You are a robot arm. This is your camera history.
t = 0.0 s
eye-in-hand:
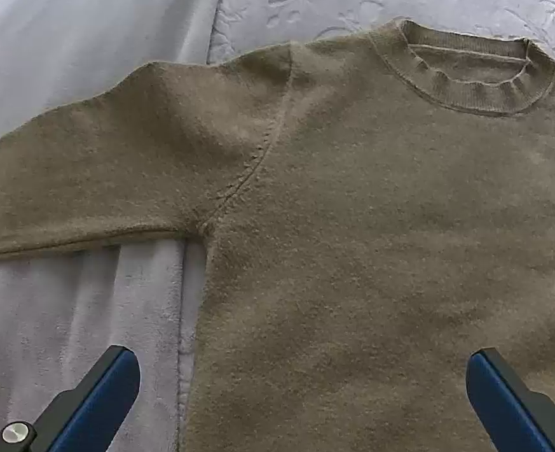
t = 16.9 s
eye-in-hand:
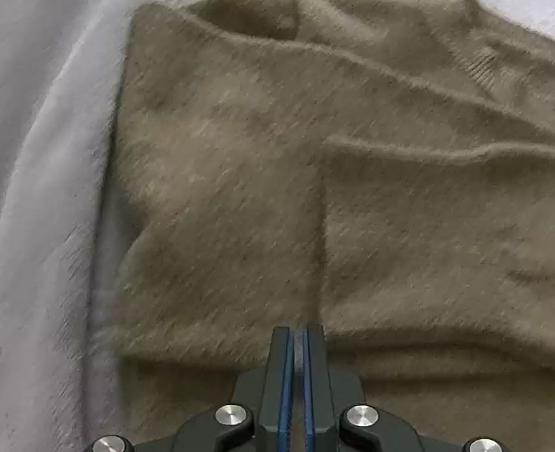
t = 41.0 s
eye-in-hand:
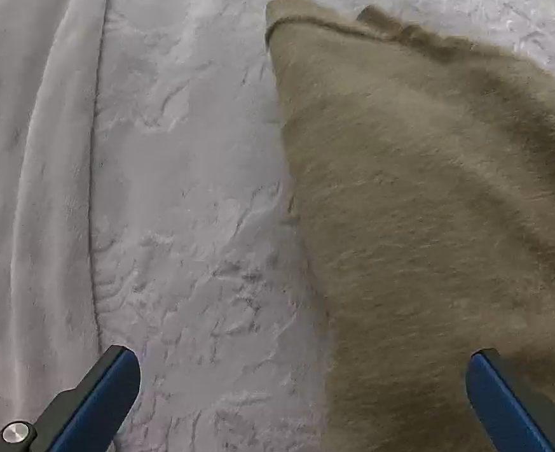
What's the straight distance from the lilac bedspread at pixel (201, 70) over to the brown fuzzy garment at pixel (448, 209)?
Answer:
roughly 7.1 inches
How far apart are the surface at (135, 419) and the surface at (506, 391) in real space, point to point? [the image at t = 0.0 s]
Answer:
roughly 9.3 inches
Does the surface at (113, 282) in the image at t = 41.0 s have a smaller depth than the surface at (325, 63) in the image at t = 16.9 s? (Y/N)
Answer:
N
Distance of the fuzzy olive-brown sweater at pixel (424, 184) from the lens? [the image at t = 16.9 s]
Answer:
roughly 5.9 inches
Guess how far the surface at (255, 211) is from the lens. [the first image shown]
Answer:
roughly 10.7 inches
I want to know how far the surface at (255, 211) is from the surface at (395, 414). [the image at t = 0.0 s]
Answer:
roughly 6.5 inches
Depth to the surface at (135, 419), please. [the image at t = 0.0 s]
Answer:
roughly 9.2 inches
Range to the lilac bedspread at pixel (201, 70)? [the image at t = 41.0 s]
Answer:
roughly 9.6 inches
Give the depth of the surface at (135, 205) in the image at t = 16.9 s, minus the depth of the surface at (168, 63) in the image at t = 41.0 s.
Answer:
-4.4 inches
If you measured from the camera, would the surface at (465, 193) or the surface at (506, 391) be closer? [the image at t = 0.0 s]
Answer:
the surface at (506, 391)
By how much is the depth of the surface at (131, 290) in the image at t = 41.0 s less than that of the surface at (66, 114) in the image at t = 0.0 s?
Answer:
3.4 inches
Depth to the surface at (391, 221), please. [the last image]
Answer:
roughly 6.2 inches
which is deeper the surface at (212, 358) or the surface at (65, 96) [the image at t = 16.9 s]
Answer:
the surface at (65, 96)
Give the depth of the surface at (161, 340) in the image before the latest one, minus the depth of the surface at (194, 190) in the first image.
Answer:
-6.2 inches
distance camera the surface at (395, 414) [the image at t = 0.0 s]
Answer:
roughly 8.5 inches
